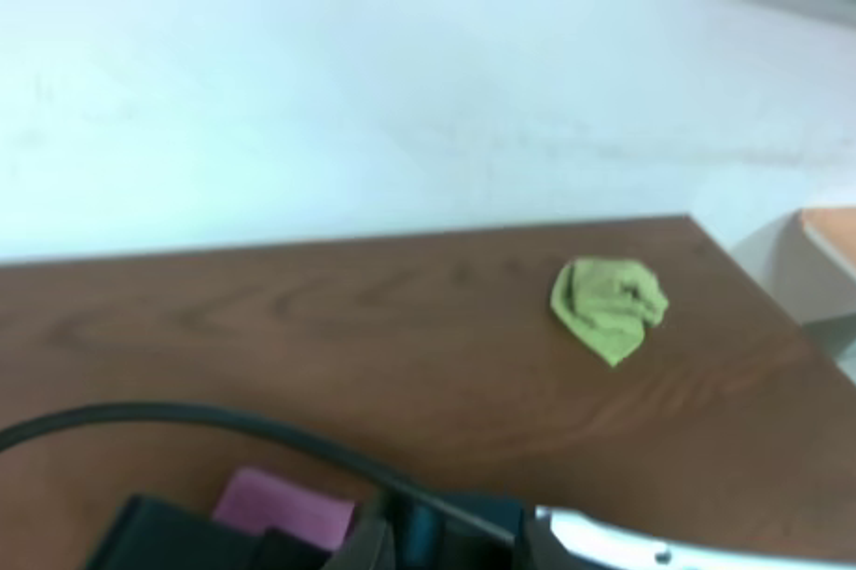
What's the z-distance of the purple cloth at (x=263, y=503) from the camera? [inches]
around 19.2 in
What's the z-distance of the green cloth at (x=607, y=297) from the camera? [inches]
around 30.1 in
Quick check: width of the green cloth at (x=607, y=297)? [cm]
around 13.1 cm
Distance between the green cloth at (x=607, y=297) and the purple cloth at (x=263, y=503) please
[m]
around 0.482 m
